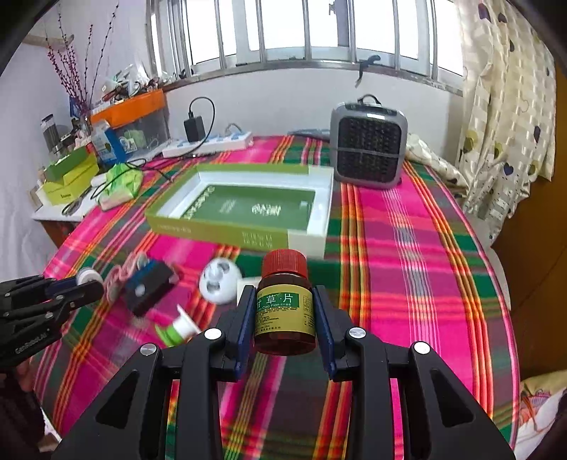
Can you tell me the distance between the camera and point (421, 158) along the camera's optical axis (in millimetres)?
393

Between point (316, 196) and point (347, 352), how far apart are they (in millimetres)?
259

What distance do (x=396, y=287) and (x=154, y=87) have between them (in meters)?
0.83

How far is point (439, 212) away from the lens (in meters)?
0.27

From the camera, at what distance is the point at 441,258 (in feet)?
0.68

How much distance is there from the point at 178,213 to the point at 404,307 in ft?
1.05

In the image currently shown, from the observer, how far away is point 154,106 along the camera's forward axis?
541mm

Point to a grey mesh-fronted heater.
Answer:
[368,149]

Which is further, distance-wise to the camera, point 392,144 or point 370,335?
point 392,144

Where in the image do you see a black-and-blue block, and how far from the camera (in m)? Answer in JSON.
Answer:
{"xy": [150, 287], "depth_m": 0.186}

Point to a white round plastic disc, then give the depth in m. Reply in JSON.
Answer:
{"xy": [220, 285], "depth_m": 0.191}

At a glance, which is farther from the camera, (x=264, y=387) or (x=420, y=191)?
(x=420, y=191)

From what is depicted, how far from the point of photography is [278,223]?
0.27 metres

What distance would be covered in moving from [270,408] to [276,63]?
0.76 m

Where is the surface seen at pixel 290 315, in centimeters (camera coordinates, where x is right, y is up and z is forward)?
(0.4, -3.6, 9.5)

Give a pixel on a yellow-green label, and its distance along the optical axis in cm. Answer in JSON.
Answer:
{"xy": [285, 311], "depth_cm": 9.6}

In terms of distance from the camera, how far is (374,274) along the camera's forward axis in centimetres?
20.6

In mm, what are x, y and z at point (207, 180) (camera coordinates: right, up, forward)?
(-135, 102, 367)

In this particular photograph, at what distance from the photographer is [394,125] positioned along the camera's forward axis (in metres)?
0.24

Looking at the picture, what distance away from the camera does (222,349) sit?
0.240 feet

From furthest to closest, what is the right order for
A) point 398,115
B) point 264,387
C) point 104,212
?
1. point 104,212
2. point 398,115
3. point 264,387
